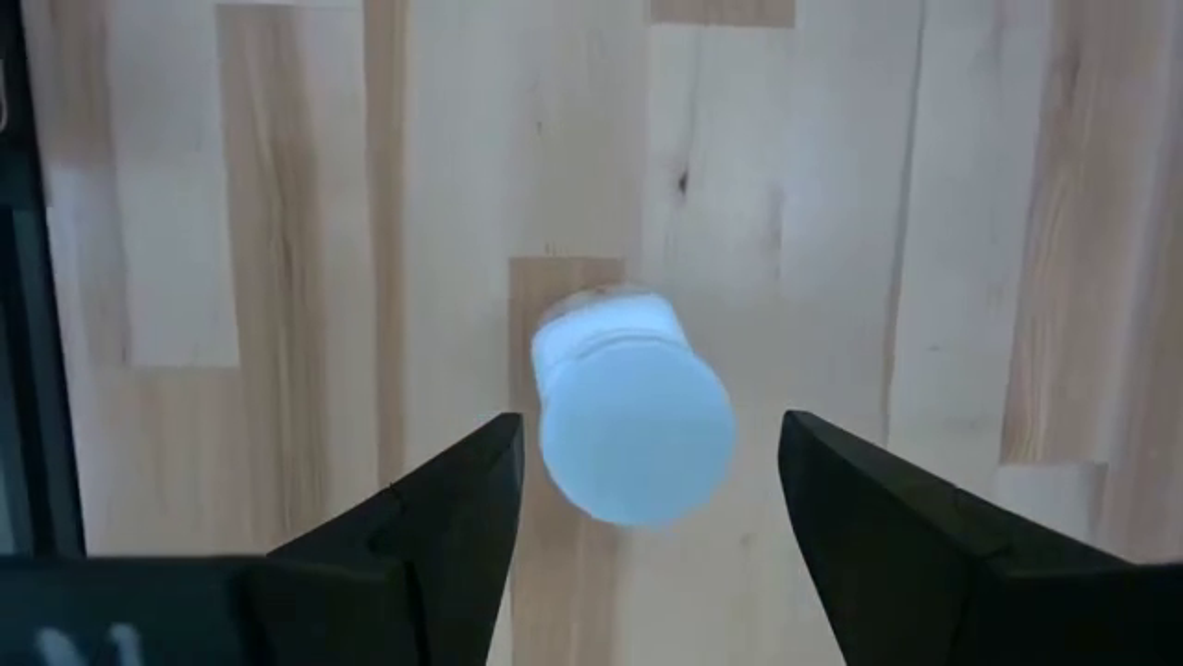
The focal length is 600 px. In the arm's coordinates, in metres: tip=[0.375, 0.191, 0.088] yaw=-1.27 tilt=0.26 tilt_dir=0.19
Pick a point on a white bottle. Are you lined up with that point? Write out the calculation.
White bottle: pixel (638, 419)
Going straight down, the gripper lands at: (649, 425)
Error right in the picture ≈ -0.002 m
Error up in the picture ≈ 0.002 m
Picture right, in the arm's axes = (cos(yaw), sin(yaw)) = (cos(-1.27), sin(-1.27)) = (0.296, -0.955)
Picture up, in the arm's axes = (-sin(yaw), cos(yaw)) = (0.955, 0.296)
Move = error right × picture right + error up × picture up = -0.002 × (0.296, -0.955) + 0.002 × (0.955, 0.296) = (0.001, 0.003) m
Target = tip + move = (0.375, 0.191) + (0.001, 0.003) = (0.376, 0.194) m
Distance to move = √(0.001² + 0.003²) = 0.003 m
Lined up (within 0.02 m)? 0.003 < 0.02, so yes
